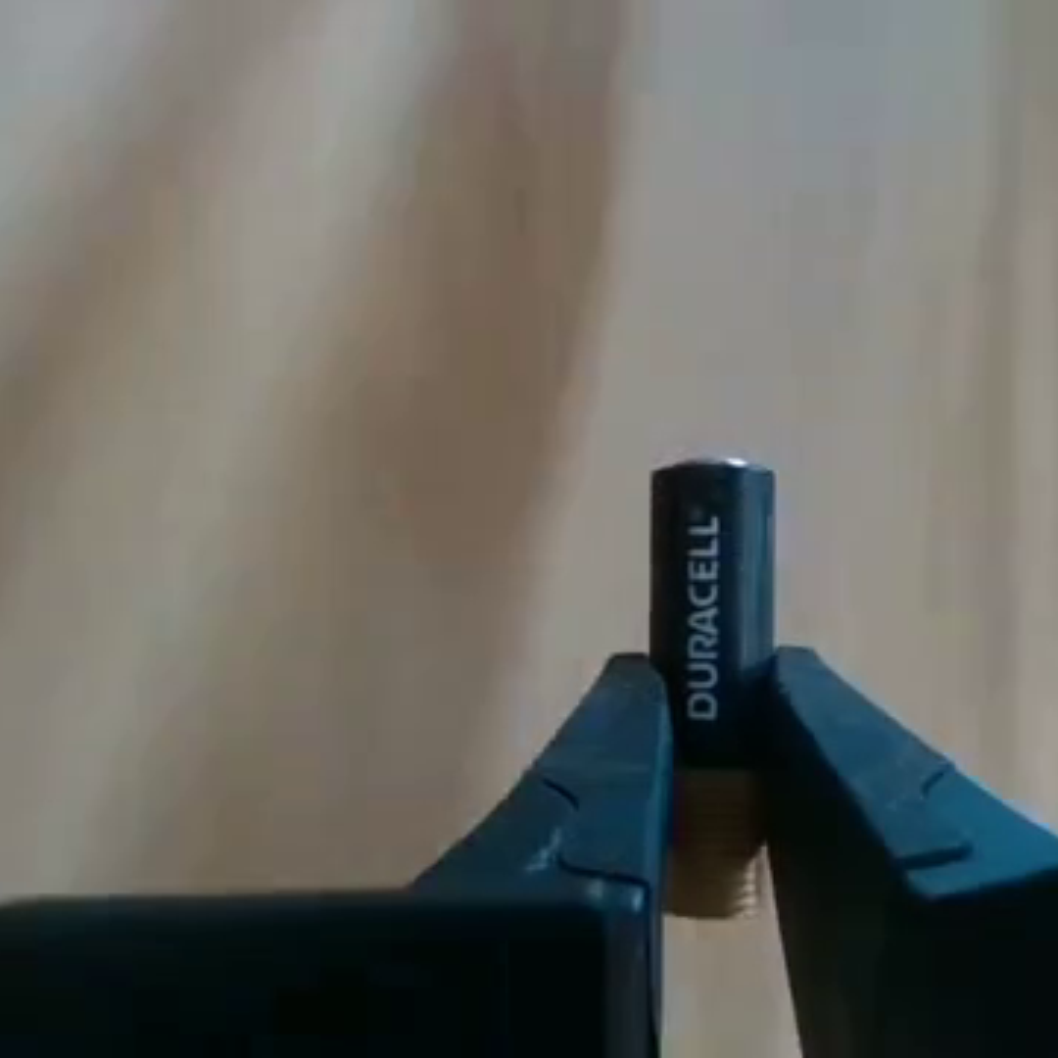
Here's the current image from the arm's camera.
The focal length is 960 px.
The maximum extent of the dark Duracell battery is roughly 3.1 cm.
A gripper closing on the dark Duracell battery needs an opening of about 1.2 cm.
